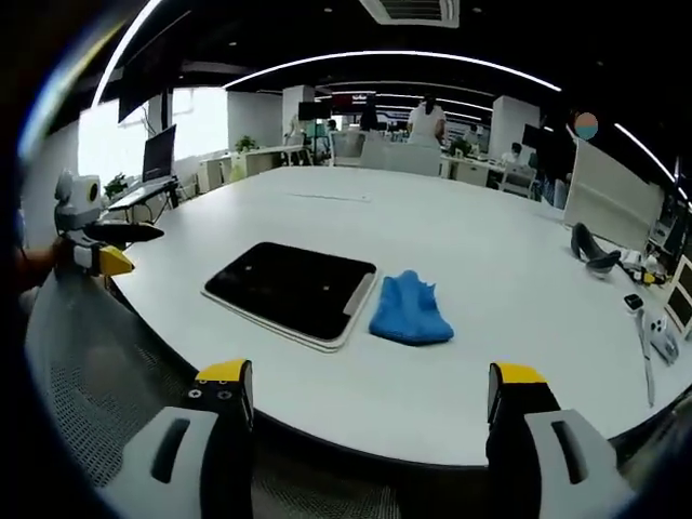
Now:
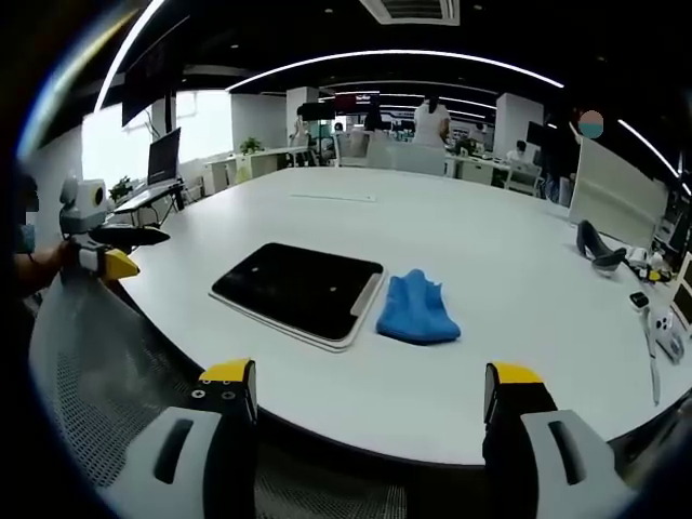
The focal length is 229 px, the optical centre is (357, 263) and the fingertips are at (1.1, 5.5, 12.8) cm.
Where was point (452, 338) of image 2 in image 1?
[445, 339]
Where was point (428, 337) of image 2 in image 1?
[421, 338]
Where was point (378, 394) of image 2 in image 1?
[371, 395]
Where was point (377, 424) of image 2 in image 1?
[370, 425]
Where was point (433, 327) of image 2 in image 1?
[426, 327]
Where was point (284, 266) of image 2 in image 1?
[278, 265]
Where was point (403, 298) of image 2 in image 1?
[396, 298]
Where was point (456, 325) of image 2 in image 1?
[450, 326]
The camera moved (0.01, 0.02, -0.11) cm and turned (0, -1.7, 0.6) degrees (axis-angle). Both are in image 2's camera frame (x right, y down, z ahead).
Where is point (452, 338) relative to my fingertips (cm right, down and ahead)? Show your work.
Match in image 1: (445, 339)
Lens distortion: small
Without the rotation = (445, 339) rotated by (0, 1.7, -0.6) degrees = (454, 339)
Disparity in x = 454 - 452 = 2 px, too small to triangulate
Depth by eye: about 22.2 cm
Right of the camera: about 10.2 cm
Down from the camera: about 8.2 cm
Offset = (right, down, depth) - fingertips = (10.2, 8.2, 22.2) - (1.1, 5.5, 12.8) = (9.1, 2.7, 9.4) cm
Would the fingertips close on that exact spot? no
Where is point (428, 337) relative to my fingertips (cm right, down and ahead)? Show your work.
Match in image 1: (421, 338)
Lens distortion: small
Without the rotation = (421, 338) rotated by (0, 1.7, -0.6) degrees = (429, 338)
Disparity in x = 429 - 428 = 1 px, too small to triangulate
Depth by eye: about 21.7 cm
Right of the camera: about 7.2 cm
Down from the camera: about 7.6 cm
Offset = (right, down, depth) - fingertips = (7.2, 7.6, 21.7) - (1.1, 5.5, 12.8) = (6.1, 2.1, 8.9) cm
Would the fingertips close on that exact spot? no
